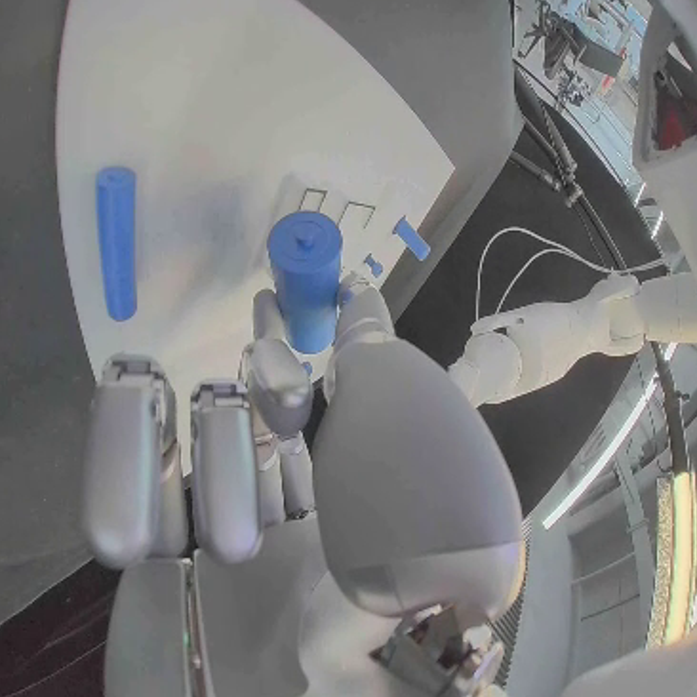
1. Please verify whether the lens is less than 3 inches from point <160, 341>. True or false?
False.
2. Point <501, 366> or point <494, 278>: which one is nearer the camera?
point <501, 366>
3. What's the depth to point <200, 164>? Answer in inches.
3.4
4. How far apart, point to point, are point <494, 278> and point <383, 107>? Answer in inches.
26.3
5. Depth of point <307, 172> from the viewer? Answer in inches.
5.4
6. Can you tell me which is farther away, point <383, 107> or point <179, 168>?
point <383, 107>
